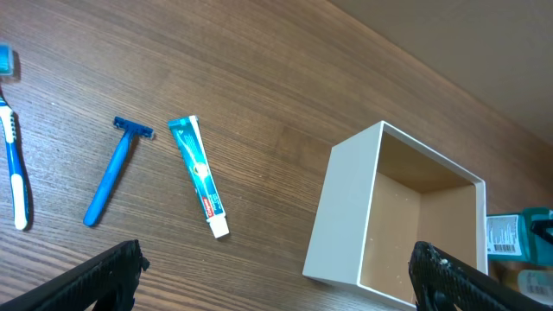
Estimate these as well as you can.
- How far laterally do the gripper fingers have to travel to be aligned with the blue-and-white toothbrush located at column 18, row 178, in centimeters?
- 23.0 centimeters left
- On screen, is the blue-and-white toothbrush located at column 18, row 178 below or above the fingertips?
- above
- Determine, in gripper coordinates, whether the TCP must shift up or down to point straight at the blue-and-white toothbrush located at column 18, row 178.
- down
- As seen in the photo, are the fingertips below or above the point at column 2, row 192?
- below
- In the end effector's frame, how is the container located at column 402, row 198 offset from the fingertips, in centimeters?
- 19.9 centimeters right, 18.4 centimeters down, 29.9 centimeters forward
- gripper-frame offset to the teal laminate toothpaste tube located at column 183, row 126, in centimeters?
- 10.8 centimeters left, 4.0 centimeters down, 23.6 centimeters forward
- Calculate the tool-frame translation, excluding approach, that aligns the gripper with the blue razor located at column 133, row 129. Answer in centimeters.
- 15.3 centimeters left, 3.3 centimeters down
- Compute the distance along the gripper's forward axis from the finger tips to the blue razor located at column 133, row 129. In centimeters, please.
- 20.9 centimeters
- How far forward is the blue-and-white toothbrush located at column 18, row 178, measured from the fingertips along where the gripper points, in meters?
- 0.142 meters
